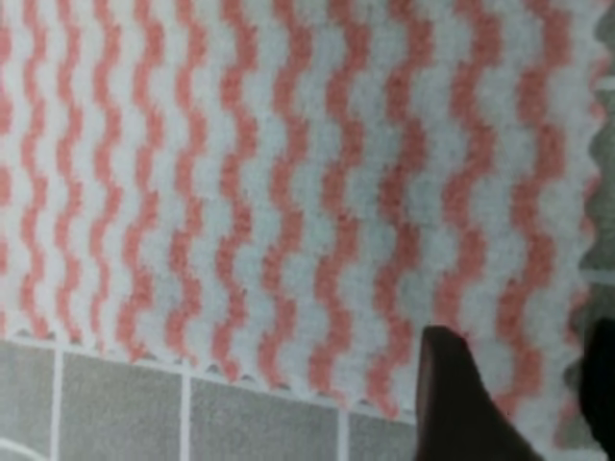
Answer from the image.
In this picture, how far from the camera is point [110, 206]? Reply in plain English.
=> Roughly 173 mm.
Please give distance of point [576, 125] from the towel at [287, 193]. Reply in plain English.
=> The distance is about 67 mm.
Can you tell me which is farther away, point [535, 81] or the towel at [287, 193]? Reply in plain English.
=> The towel at [287, 193] lies farther out.
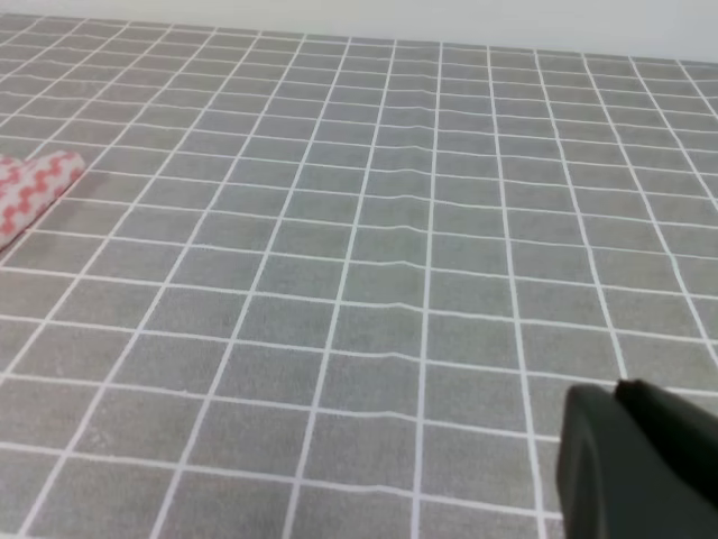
In this picture, how far from the camera is point [310, 146]? Reply in plain English.
=> Roughly 521 mm.
Please give distance of the towel at [33, 190] from point [489, 70]. Reply in plain English.
=> The distance is about 444 mm.
Can you tell me which is farther away, point [376, 355] or point [117, 492]? Reply in plain English.
=> Point [376, 355] lies farther out.
